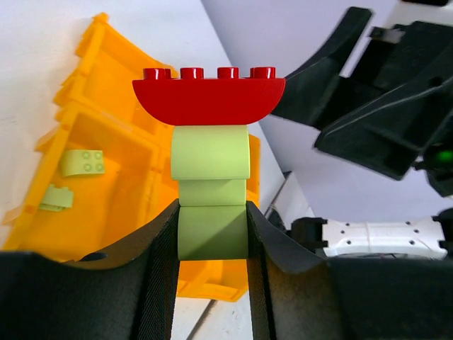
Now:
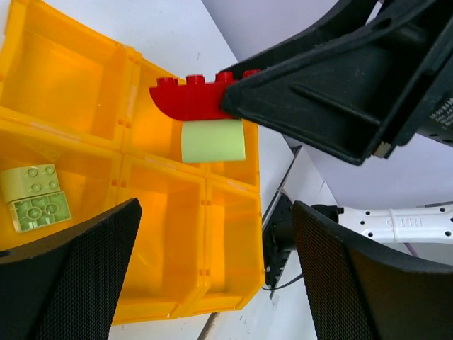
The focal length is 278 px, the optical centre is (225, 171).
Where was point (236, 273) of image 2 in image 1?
[234, 268]
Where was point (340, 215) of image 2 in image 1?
[323, 225]
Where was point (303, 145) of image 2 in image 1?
[293, 171]
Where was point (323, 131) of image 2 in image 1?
moved
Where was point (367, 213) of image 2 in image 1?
[347, 224]
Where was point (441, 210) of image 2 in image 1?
[407, 223]
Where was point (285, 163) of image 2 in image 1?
[277, 185]
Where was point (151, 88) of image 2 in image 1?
moved
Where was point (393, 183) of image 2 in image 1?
[369, 210]
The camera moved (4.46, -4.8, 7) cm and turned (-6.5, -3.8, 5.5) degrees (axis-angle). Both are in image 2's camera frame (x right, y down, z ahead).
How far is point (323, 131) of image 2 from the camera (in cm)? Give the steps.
Same point in image 1: it moved, so can't triangulate
Depth by eye ≈ 14.6 cm
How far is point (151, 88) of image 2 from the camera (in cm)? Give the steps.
Same point in image 1: it moved, so can't triangulate
Depth by eye ≈ 14.2 cm
